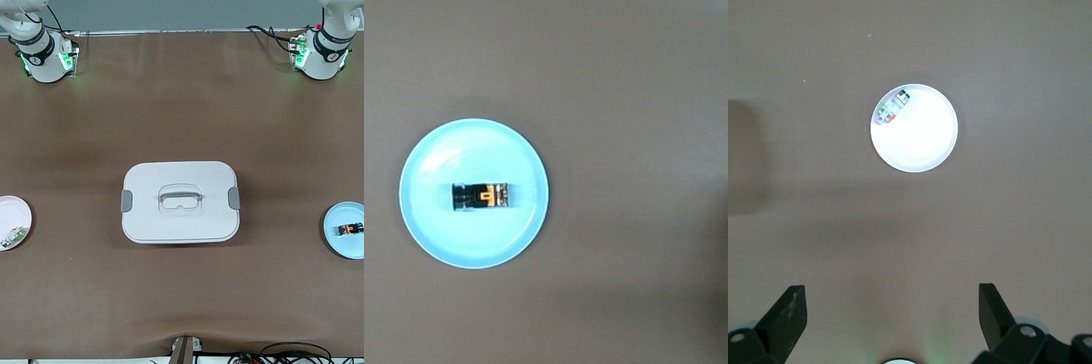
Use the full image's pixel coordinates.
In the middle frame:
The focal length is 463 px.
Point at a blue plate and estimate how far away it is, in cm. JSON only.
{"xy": [523, 230], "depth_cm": 59.1}
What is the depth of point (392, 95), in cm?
58.5
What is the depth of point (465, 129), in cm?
57.5
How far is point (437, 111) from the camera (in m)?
0.58
